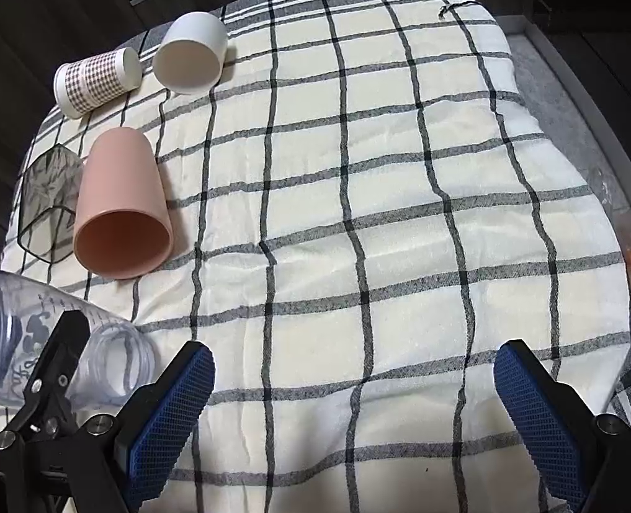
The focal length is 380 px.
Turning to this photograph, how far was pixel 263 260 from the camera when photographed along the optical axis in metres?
0.252

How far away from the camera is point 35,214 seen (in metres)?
0.258

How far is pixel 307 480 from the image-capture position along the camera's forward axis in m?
0.191

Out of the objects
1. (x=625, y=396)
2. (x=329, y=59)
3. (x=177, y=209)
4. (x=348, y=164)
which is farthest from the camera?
(x=329, y=59)

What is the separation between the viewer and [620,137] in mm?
587

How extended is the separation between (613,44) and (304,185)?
73.4 centimetres

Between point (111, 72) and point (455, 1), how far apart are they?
0.376 meters

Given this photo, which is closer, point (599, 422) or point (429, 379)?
point (599, 422)

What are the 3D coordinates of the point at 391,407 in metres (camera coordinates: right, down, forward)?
(0.040, 0.083, 0.196)

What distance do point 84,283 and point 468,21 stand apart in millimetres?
429

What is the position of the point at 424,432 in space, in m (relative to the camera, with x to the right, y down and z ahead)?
(0.057, 0.097, 0.187)

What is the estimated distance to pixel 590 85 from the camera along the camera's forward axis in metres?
0.635

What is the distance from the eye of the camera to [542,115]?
76.6 centimetres

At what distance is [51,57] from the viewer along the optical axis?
756 millimetres

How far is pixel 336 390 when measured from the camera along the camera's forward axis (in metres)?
0.208

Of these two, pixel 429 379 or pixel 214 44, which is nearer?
pixel 429 379

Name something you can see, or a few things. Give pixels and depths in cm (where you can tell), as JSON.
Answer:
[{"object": "plain white cup", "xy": [192, 53], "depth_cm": 29.8}, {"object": "checked black-and-cream cloth", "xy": [380, 161], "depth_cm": 25.9}, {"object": "brown houndstooth band", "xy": [97, 80]}, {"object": "matte pink tapered plastic cup", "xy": [121, 208], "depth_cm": 21.8}]

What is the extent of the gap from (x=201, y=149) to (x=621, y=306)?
1.107 feet
